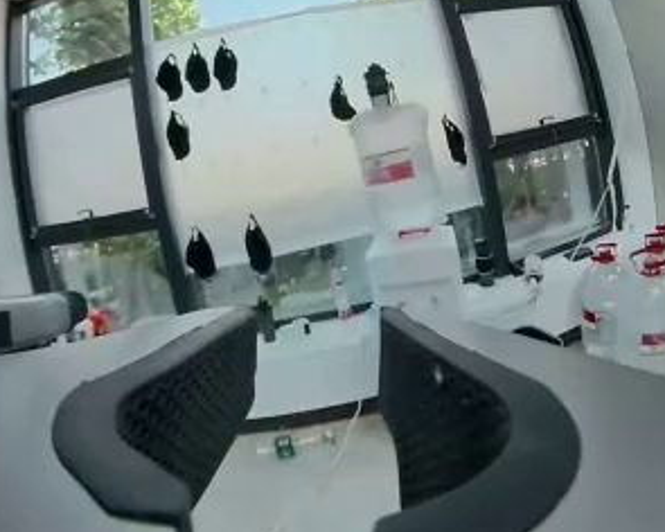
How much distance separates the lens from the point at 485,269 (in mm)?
1746

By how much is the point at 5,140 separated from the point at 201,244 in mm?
1311

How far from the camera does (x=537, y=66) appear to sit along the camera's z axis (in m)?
1.576

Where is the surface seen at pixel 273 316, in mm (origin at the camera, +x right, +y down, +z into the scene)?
(-298, 269, 1833)

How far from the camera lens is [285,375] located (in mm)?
1596

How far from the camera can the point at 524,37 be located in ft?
4.998

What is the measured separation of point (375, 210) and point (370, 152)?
7.98 inches

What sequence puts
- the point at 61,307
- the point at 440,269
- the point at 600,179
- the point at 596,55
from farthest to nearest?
the point at 600,179 → the point at 596,55 → the point at 440,269 → the point at 61,307

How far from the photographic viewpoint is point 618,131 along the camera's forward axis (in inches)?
60.66

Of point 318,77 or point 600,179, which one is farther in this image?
point 600,179

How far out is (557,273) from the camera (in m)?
1.676

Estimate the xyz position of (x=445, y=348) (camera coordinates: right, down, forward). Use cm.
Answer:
(2.7, 2.1, 8.7)

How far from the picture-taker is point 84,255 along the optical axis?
1.712 meters

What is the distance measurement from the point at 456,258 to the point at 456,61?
112.8 centimetres

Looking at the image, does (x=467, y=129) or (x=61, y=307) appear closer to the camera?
(x=61, y=307)

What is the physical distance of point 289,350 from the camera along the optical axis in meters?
1.611

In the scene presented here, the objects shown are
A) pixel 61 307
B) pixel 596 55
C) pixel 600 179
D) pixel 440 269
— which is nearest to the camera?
pixel 61 307

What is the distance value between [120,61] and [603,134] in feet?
9.362

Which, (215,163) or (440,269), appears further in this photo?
(215,163)

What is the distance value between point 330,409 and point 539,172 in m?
1.672

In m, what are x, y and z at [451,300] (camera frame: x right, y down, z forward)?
(0.384, 0.124, 1.135)

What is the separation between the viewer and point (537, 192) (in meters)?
1.825

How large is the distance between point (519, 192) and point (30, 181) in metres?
2.799
